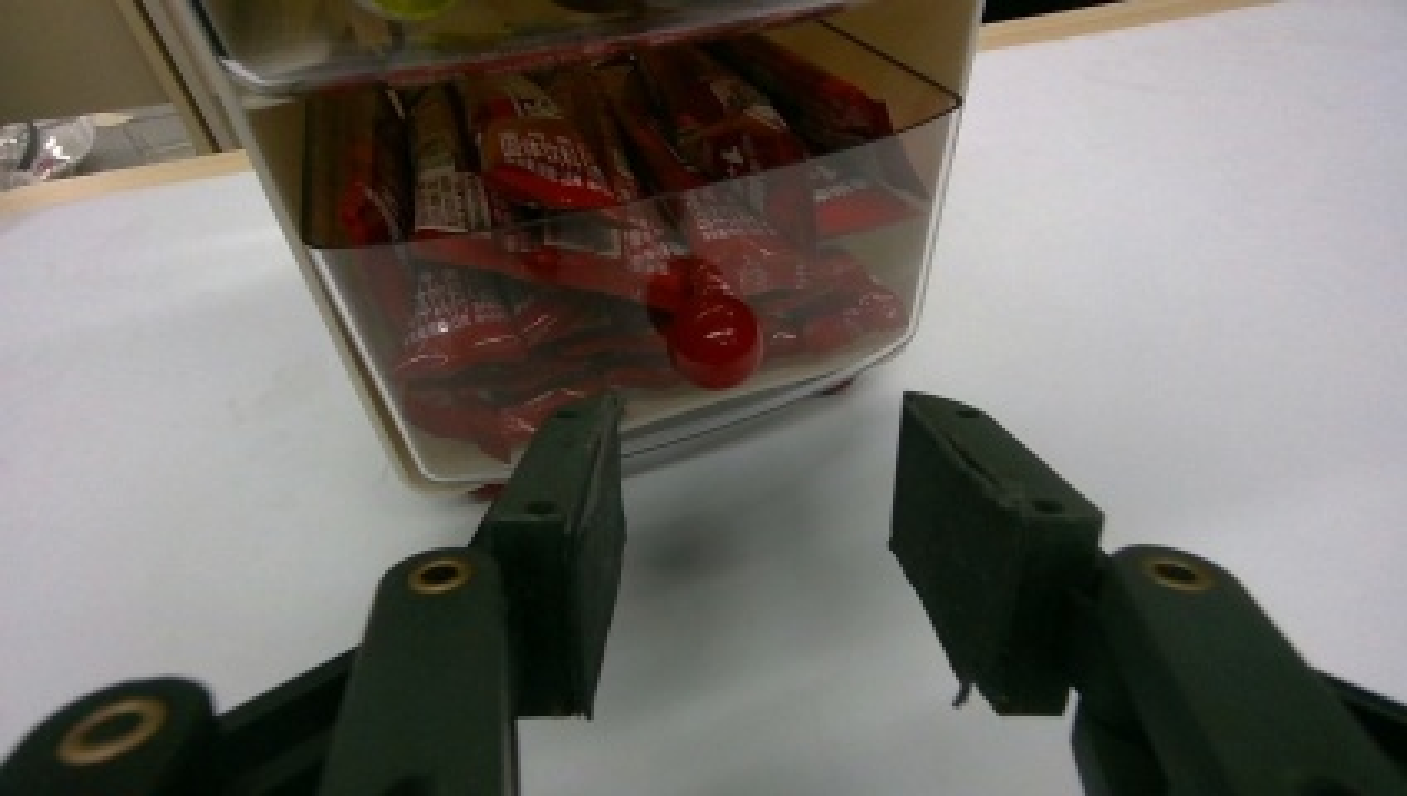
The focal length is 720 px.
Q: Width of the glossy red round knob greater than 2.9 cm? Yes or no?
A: no
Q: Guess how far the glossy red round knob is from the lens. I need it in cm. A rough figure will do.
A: 13 cm or so.
